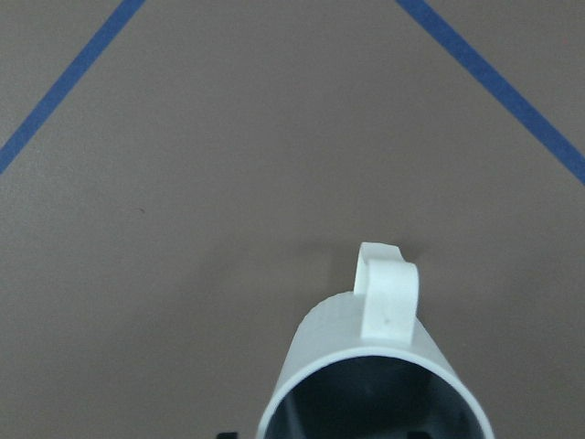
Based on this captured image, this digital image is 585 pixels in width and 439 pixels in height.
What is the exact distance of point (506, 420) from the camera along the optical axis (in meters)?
0.255

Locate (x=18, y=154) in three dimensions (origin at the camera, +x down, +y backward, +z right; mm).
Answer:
(-42, -267, -173)

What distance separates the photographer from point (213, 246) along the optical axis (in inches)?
10.27

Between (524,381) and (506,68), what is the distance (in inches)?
7.24

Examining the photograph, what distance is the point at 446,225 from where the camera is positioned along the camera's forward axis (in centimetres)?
24.9

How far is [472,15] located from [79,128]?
0.791ft

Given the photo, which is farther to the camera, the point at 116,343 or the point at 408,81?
the point at 116,343

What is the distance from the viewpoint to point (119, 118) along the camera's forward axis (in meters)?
0.259

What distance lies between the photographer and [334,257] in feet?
0.840

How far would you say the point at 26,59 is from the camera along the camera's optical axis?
0.859 ft

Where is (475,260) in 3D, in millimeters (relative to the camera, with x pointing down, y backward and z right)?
(23, -249, 108)

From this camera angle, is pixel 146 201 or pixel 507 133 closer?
pixel 507 133

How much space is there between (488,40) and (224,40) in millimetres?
151

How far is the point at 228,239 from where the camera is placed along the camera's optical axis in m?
0.260

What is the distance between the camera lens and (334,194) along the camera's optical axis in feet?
0.829

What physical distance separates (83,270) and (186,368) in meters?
0.090

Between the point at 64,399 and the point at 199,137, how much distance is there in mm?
192

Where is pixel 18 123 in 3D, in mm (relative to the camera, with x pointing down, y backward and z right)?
(-61, -265, -172)

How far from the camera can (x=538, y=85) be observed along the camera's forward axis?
23.9cm

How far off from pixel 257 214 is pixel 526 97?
16.9 cm

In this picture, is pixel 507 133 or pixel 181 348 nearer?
pixel 507 133
